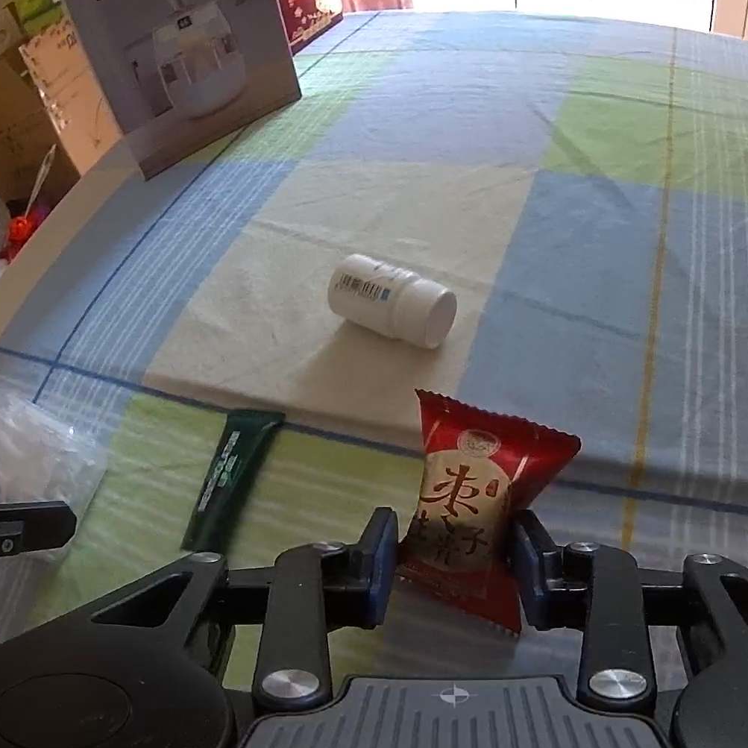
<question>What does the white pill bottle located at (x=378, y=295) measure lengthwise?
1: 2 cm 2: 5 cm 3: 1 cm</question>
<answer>2: 5 cm</answer>
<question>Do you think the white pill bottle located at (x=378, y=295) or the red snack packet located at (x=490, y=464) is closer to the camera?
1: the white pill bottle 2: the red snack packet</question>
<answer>2: the red snack packet</answer>
